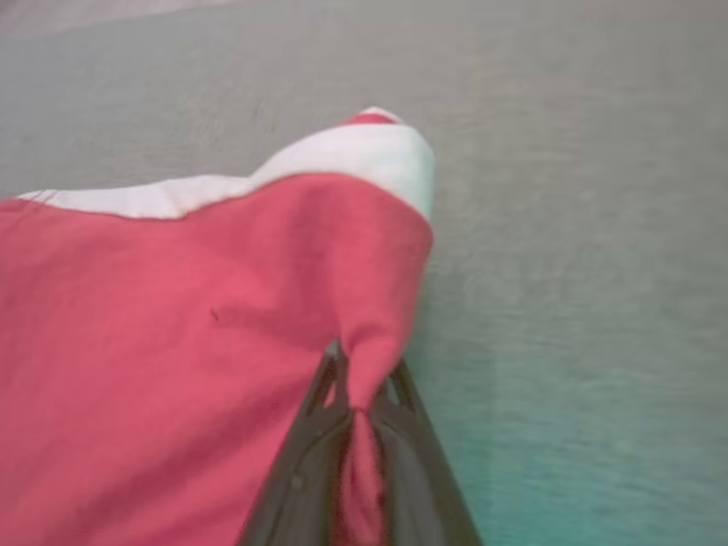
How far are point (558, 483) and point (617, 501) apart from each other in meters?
0.014

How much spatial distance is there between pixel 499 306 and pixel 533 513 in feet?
0.191

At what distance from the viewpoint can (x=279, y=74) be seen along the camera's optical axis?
0.745 ft

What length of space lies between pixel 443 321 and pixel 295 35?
194mm

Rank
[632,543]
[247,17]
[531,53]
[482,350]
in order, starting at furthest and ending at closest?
[247,17] > [531,53] > [482,350] > [632,543]

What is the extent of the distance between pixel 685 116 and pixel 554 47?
0.211 ft

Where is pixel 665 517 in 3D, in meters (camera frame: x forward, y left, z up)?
(0.099, -0.074, -0.059)

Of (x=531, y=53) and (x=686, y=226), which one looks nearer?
(x=686, y=226)

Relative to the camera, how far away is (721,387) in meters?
0.111

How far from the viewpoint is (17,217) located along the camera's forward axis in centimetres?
16.2

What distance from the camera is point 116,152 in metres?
0.218

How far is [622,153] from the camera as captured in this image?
156 mm

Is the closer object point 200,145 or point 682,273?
point 682,273

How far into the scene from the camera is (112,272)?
0.477 feet

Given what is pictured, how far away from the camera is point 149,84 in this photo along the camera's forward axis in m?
0.251

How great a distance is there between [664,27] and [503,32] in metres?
0.067

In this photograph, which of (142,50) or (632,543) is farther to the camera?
(142,50)

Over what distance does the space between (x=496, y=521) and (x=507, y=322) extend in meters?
0.056

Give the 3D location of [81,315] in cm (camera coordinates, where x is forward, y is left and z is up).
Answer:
(13.8, 9.3, -1.4)

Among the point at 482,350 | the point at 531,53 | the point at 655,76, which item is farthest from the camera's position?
the point at 531,53

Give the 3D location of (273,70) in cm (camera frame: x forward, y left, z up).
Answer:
(23.0, 4.6, 10.3)

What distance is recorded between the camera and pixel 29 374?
13.2 cm

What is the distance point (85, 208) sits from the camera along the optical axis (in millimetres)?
165
